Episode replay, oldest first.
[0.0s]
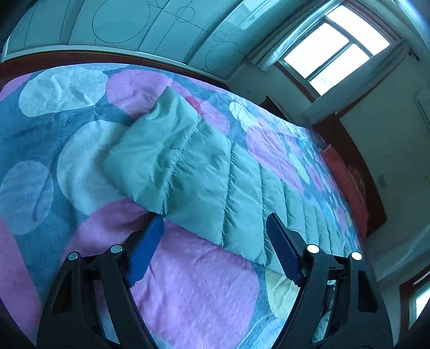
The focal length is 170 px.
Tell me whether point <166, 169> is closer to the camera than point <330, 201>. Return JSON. {"estimate": true}
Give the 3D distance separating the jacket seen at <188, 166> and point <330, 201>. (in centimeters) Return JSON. {"estimate_cm": 65.7}
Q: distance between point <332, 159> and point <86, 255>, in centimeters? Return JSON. {"estimate_cm": 167.2}
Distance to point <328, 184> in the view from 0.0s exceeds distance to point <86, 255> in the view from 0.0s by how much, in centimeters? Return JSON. {"estimate_cm": 65.0}
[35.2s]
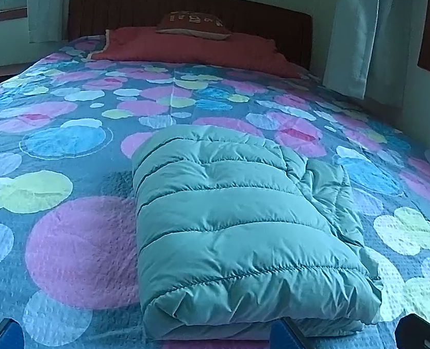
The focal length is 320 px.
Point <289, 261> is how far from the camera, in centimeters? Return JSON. {"estimate_cm": 22.0}
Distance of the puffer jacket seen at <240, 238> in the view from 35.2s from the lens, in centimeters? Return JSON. {"estimate_cm": 23.5}
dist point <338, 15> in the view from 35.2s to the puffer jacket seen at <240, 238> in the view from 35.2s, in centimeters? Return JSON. {"estimate_cm": 102.5}
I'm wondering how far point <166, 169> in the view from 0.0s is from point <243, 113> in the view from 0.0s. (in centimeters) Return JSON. {"estimate_cm": 25.1}
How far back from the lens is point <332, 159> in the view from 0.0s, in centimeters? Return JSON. {"estimate_cm": 125.2}
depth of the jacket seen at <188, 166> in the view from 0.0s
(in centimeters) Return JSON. {"estimate_cm": 14.0}
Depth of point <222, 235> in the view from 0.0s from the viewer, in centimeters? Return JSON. {"estimate_cm": 12.4}
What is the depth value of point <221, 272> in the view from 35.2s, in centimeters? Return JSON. {"estimate_cm": 21.2}
